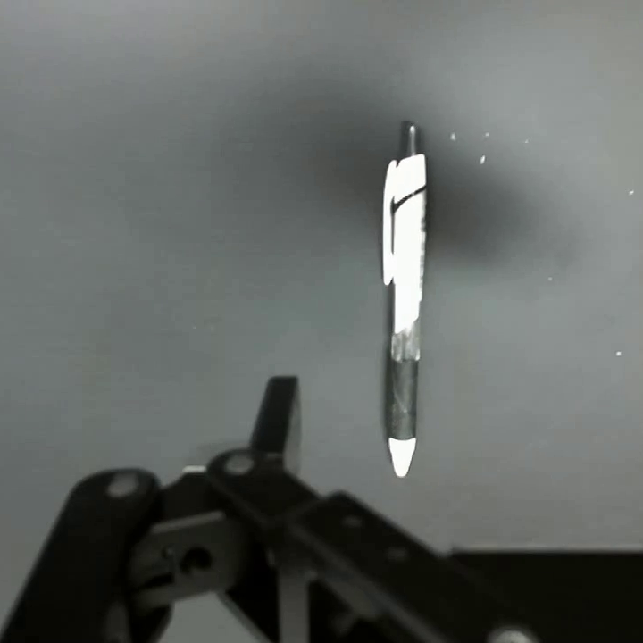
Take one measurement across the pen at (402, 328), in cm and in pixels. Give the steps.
True size ≈ 14.3 cm
Opposite edges: (400, 476), (405, 124)
Size in the image = √((405 − 400)² + (476 − 124)²) = 352 px
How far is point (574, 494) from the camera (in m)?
0.28
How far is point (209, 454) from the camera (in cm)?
27.7
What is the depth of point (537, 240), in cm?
24.2
